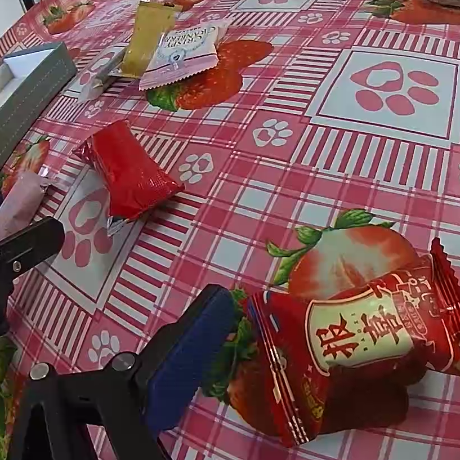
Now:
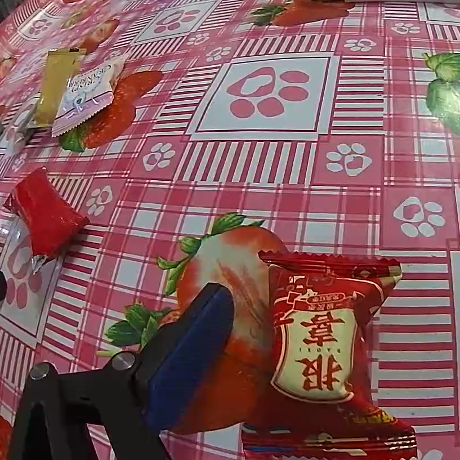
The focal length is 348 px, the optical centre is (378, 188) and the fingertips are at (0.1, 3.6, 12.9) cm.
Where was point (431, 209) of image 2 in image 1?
out of view
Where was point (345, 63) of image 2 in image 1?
out of view
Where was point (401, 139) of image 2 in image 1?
out of view
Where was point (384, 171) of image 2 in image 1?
out of view
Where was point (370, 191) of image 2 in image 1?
out of view
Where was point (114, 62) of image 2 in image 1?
[217, 25]
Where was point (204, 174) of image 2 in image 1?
[327, 162]
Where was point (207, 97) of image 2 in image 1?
[328, 81]
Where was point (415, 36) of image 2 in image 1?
out of view
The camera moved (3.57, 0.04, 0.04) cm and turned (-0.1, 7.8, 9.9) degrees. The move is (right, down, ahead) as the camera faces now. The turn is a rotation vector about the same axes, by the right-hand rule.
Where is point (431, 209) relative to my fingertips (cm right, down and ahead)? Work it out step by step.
In image 1: out of view, so can't triangulate
Estimated depth: about 13.6 cm
Right of the camera = (x - centre x) * depth / focal length = (431 - 378) * 13.6 / 348 = 2.1 cm
Down from the camera = (y - centre y) * depth / focal length = (209 - 188) * 13.6 / 348 = 0.8 cm
From the fingertips = (right, down, depth) - fingertips = (2.1, 0.8, 13.6) - (0.1, 3.6, 12.9) = (2.0, -2.8, 0.7) cm
Between the fingers? no
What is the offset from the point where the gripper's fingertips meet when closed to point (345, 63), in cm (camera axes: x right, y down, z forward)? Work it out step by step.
In image 1: out of view, so can't triangulate
Estimated depth: about 19.3 cm
Right of the camera: about -1.9 cm
Down from the camera: about -7.2 cm
From the fingertips = (right, down, depth) - fingertips = (-1.9, -7.2, 19.3) - (0.1, 3.6, 12.9) = (-2.0, -10.8, 6.4) cm
Between the fingers? no
